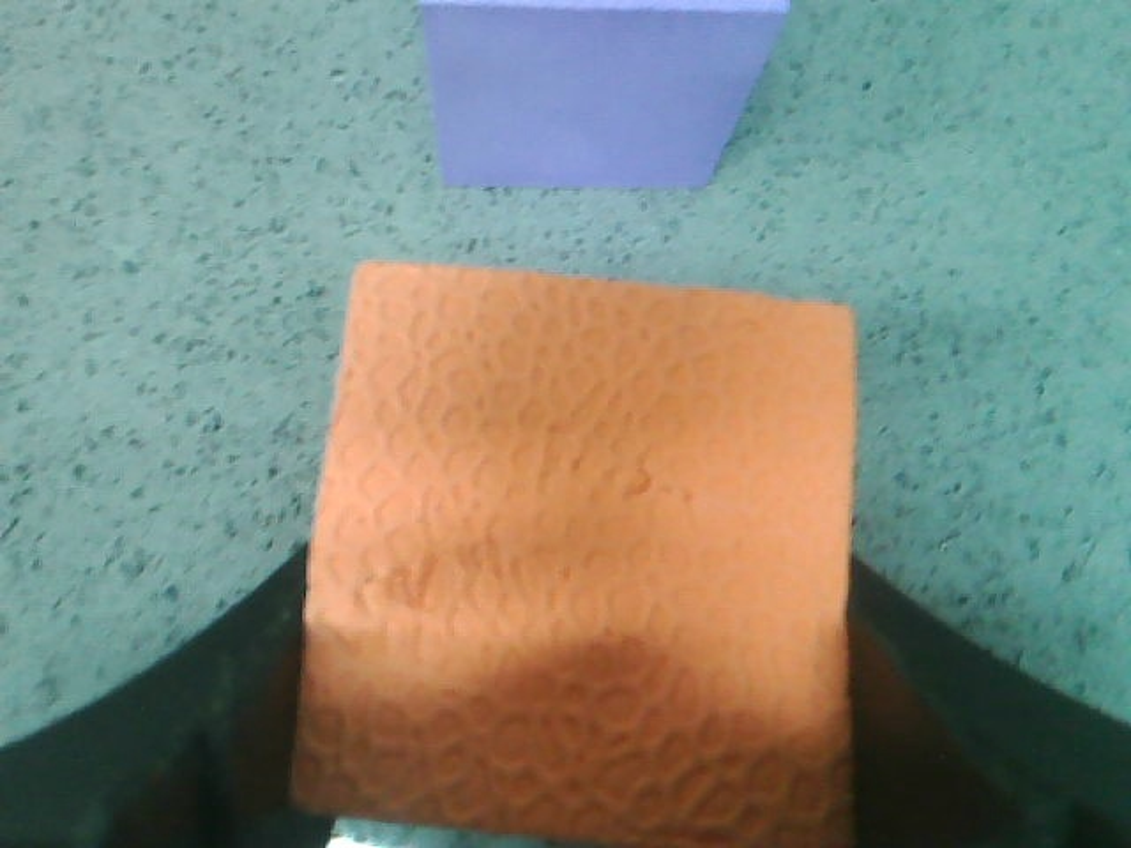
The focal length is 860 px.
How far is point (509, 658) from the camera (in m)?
0.089
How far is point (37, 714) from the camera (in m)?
0.161
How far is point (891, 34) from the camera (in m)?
0.214
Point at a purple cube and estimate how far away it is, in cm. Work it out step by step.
Pixel: (555, 92)
Endpoints: (433, 93), (748, 93)
Apparent size = 748 - 433 = 315 px
True size: about 5.9 cm
Distance from the camera = focal length * true size / apparent size = 860 * 5.9 / 315 = 16.1 cm
